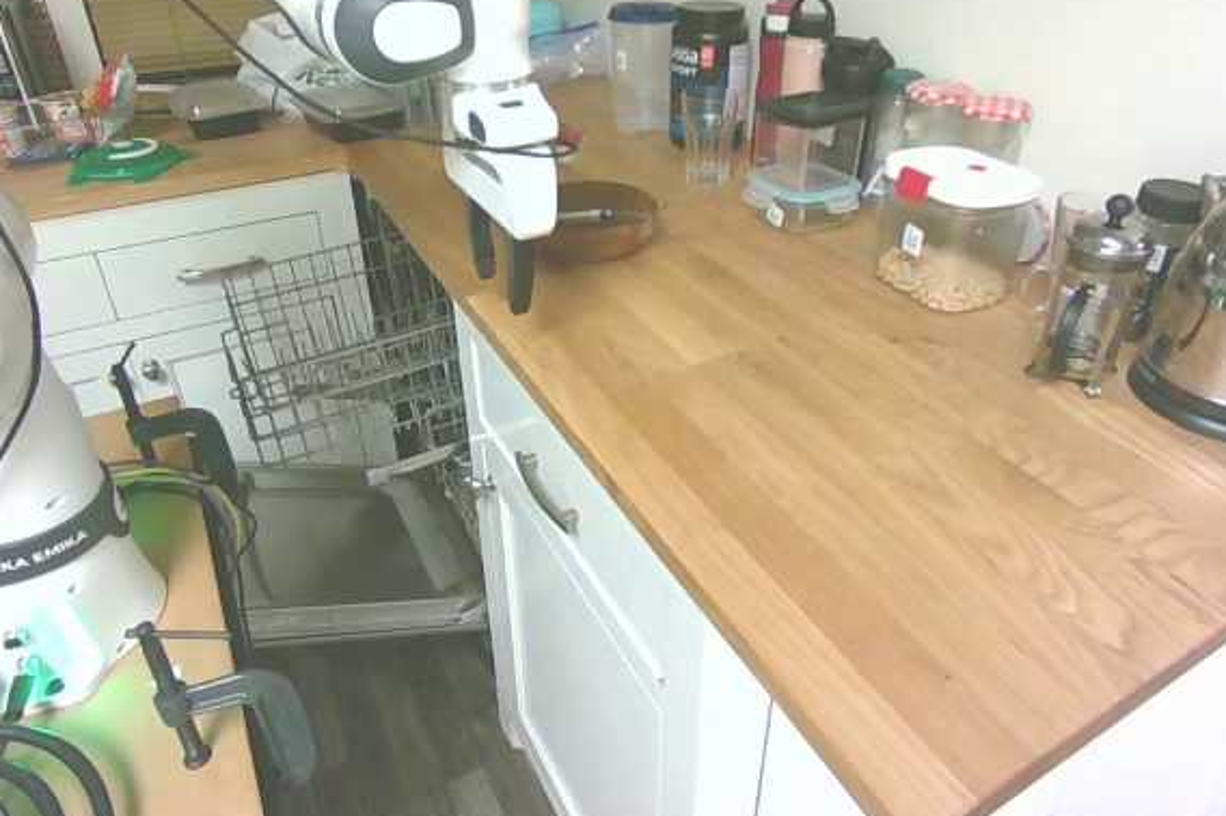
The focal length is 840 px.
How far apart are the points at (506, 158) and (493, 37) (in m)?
0.101
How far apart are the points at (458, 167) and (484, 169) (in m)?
0.074
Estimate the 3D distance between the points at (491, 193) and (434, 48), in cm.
14.5
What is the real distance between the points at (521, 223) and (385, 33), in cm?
18.4
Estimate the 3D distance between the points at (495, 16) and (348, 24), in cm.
12.1
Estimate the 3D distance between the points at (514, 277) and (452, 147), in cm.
15.3
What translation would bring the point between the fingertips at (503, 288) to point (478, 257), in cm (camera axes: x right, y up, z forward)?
-2.9, 3.2, 1.7
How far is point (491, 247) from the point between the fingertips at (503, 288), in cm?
5.0
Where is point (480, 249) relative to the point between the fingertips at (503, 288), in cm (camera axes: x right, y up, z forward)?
-2.6, 4.1, 1.4
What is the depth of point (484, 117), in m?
0.699
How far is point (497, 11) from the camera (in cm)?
68.9
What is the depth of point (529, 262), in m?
0.790
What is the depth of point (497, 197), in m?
0.749
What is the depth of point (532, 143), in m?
0.707
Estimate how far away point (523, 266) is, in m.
0.789
